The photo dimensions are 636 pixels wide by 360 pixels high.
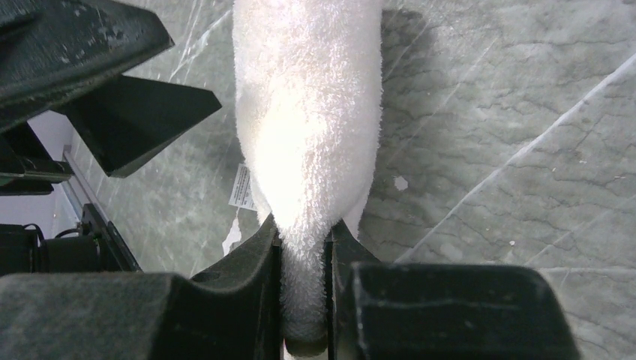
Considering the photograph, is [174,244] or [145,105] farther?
[174,244]

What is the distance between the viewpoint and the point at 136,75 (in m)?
0.391

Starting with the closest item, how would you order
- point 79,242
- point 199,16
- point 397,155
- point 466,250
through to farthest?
point 466,250, point 397,155, point 199,16, point 79,242

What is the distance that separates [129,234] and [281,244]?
371mm

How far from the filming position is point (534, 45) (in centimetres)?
12.8

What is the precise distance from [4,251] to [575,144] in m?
0.492

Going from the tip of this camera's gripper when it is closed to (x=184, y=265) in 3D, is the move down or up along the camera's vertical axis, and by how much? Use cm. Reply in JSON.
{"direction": "down", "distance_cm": 6.3}

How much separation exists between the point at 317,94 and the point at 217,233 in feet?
0.619

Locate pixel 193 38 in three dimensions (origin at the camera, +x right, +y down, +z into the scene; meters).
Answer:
(-0.123, -0.132, 0.305)

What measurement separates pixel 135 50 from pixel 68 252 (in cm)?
40.5

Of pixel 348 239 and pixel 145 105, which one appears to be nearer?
pixel 348 239

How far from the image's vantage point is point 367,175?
12.5 cm

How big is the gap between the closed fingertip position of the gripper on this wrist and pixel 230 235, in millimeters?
131

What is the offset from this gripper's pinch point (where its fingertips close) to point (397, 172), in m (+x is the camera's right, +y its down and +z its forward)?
(0.043, -0.022, 0.016)

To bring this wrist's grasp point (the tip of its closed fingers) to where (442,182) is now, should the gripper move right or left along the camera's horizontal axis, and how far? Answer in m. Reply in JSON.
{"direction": "right", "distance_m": 0.061}

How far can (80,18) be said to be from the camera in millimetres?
100

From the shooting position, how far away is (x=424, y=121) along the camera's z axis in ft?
0.515

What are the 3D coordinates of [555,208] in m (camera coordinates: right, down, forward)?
(0.088, 0.012, 0.123)

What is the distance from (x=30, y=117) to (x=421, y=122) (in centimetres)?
15.1

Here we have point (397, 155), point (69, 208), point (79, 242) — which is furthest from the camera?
point (69, 208)

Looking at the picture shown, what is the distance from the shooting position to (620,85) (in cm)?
11.2

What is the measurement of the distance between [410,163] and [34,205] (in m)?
0.749

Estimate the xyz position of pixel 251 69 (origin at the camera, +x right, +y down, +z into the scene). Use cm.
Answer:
(-2.9, -4.3, 12.8)

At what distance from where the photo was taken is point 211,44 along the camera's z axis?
0.283m

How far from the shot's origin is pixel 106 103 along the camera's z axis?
187mm

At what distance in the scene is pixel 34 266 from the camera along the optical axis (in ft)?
1.215

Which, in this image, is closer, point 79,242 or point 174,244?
point 174,244
